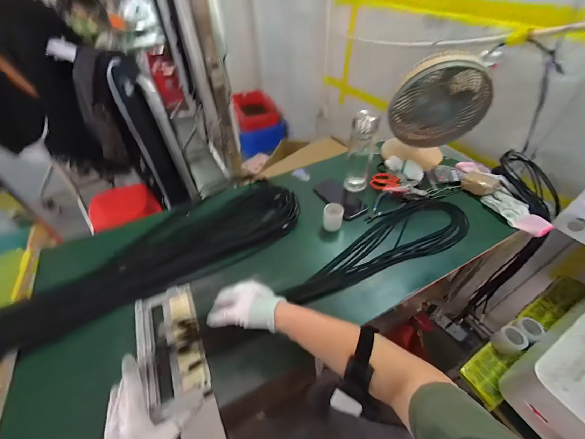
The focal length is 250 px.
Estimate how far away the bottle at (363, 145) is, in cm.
67.6
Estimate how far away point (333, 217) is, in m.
0.602
